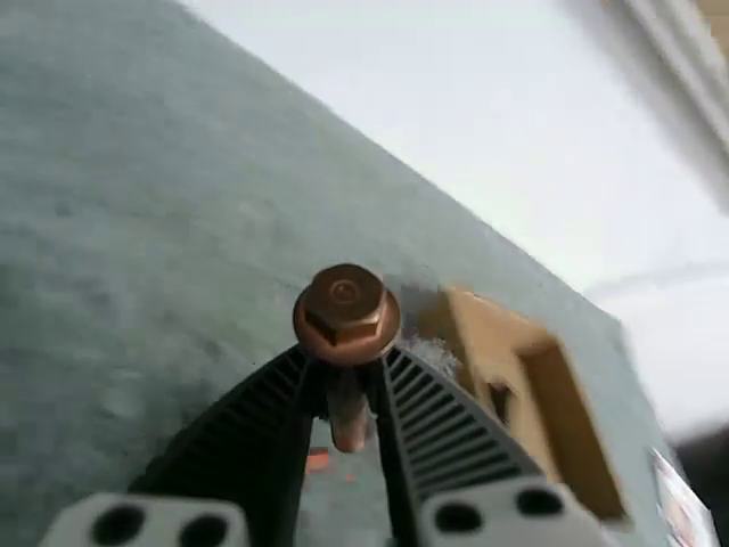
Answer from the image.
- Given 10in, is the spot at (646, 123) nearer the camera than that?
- nope
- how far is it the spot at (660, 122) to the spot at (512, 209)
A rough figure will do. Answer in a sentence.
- They're about 6in apart.
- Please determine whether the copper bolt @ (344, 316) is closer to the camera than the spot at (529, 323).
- yep
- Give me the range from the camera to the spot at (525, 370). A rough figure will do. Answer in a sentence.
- I'd estimate 18in.
